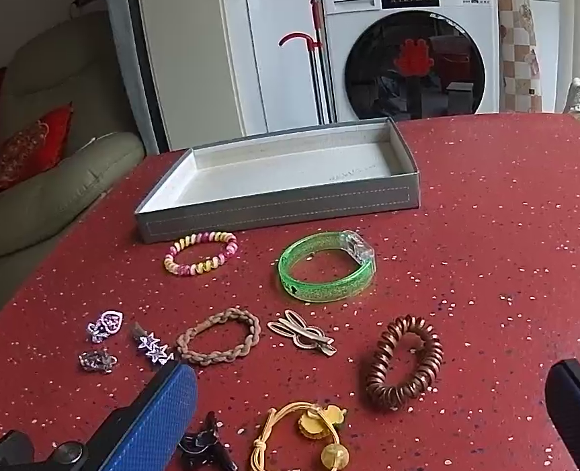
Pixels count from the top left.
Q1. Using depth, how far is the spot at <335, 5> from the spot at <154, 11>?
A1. 0.60m or so.

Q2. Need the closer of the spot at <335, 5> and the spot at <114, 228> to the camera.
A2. I'd say the spot at <114, 228>.

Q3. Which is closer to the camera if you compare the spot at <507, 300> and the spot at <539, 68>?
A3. That's the spot at <507, 300>.

